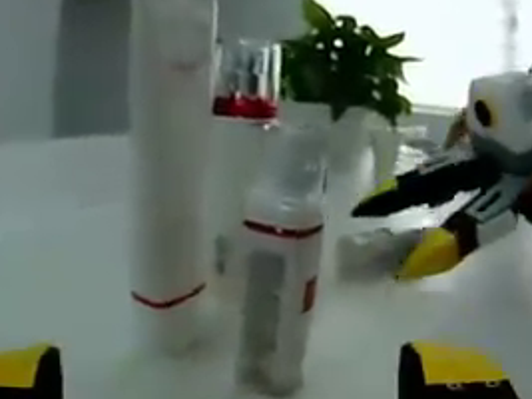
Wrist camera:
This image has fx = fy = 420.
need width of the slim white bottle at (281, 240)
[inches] approx. 1.3 inches
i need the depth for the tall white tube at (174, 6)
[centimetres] approx. 18.5 centimetres
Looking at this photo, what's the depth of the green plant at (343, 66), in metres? approx. 0.887 metres
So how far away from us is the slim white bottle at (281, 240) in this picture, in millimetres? approx. 162 millimetres
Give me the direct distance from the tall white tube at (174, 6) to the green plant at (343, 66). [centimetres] approx. 77.1 centimetres
